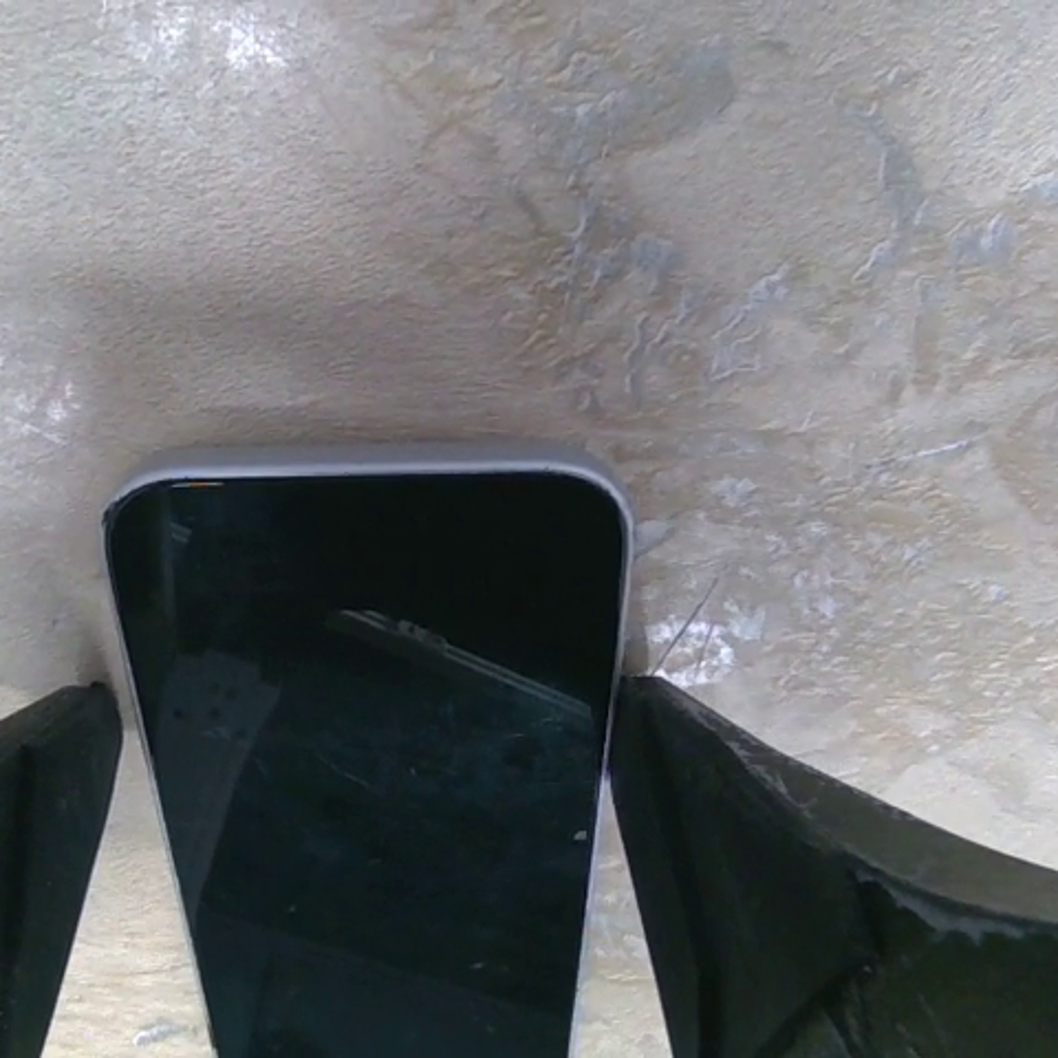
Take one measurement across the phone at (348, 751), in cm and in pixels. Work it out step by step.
Actual size ≈ 7.0 cm
Edges: (146, 751), (605, 751)
Size in pixels = 605 - 146 = 459 px
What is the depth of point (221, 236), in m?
0.115
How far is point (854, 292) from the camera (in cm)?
12.0
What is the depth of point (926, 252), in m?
0.118
